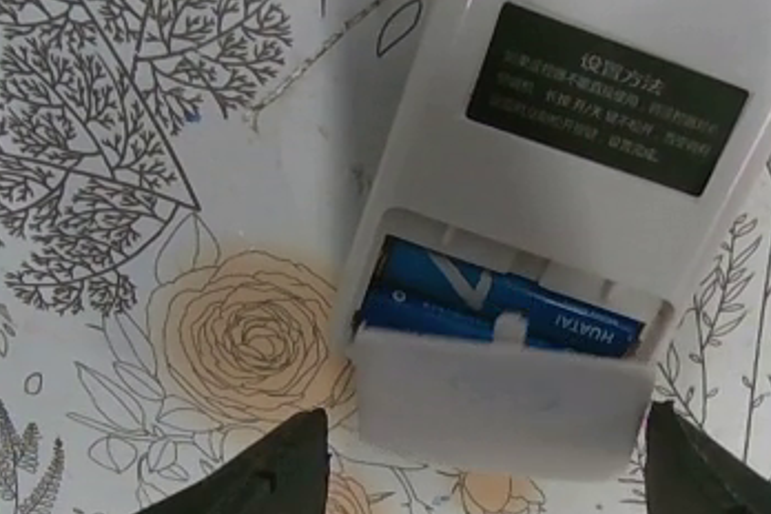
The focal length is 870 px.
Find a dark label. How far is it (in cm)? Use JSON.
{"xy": [566, 87], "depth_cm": 12.2}
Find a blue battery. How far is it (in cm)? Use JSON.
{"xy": [570, 324], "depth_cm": 14.4}
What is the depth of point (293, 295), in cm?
15.8
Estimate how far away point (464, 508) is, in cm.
18.1
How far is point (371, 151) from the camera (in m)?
0.145
